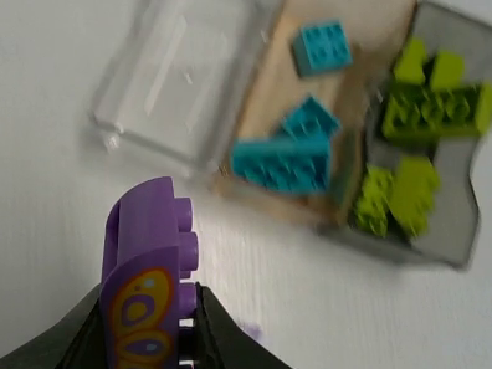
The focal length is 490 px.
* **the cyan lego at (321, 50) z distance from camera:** 0.340 m
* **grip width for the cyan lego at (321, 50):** 0.038 m
